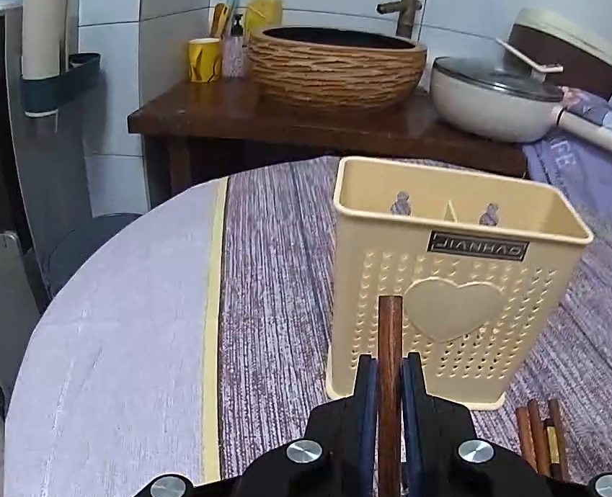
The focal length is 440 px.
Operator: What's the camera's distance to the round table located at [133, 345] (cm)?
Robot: 33.4 cm
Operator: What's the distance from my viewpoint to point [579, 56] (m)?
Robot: 0.809 m
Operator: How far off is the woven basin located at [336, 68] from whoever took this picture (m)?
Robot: 0.754 m
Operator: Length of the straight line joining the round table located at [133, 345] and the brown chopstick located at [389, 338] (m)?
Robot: 0.272 m
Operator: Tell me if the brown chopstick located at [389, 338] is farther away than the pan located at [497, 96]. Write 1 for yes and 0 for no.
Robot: 0
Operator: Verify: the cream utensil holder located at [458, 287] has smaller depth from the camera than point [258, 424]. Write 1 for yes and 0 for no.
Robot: 1
